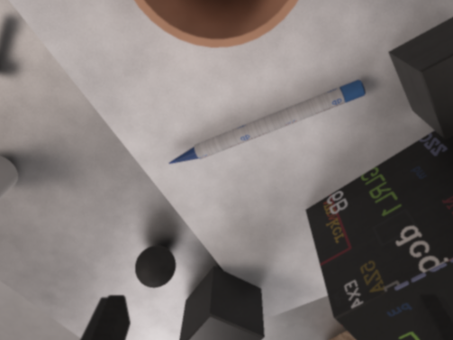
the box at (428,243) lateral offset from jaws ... Right 85mm
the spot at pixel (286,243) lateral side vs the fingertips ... Right
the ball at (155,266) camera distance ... 264mm
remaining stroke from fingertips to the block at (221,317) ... 94mm
